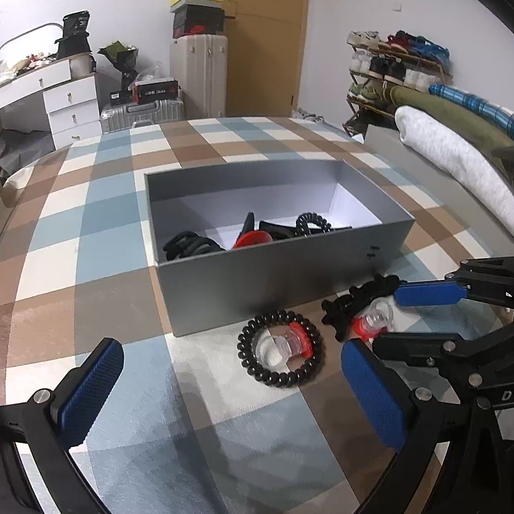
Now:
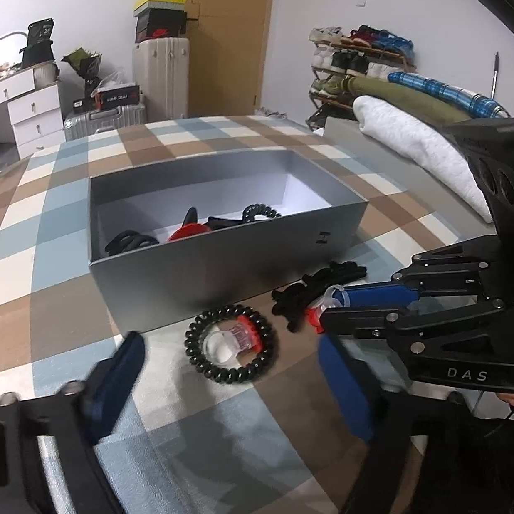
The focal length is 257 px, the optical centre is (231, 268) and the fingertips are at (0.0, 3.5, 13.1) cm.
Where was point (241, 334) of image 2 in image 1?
[293, 340]
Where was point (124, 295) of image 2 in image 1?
[187, 297]
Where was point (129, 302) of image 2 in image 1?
[190, 304]
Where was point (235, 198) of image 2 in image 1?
[285, 204]
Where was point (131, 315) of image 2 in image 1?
[189, 315]
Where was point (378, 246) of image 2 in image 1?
[417, 261]
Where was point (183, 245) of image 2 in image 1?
[248, 253]
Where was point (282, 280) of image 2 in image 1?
[330, 289]
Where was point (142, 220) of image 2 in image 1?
[194, 220]
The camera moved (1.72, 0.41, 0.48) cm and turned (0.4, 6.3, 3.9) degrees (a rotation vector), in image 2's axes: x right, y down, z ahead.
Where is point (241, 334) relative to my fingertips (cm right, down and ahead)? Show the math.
Match in image 1: (293, 340)
Lens distortion: too large to triangulate
Depth by eye: about 14.1 cm
Right of the camera = (x - centre x) * depth / focal length = (241 - 231) * 14.1 / 257 = 0.5 cm
Down from the camera = (y - centre y) * depth / focal length = (334 - 268) * 14.1 / 257 = 3.6 cm
Offset = (right, down, depth) - fingertips = (0.5, 3.6, 14.1) - (0.0, 3.5, 13.1) = (0.5, 0.1, 1.0) cm
Would closing now pinch that exact spot? maybe
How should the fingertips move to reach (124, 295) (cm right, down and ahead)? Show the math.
Match in image 1: (187, 297)
Lens distortion: too large to triangulate
Depth by eye: about 12.0 cm
Right of the camera: about -5.4 cm
Down from the camera: about 1.4 cm
Offset = (right, down, depth) - fingertips = (-5.4, 1.4, 12.0) - (0.0, 3.5, 13.1) = (-5.4, -2.1, -1.1) cm
Would closing now pinch that exact spot? no
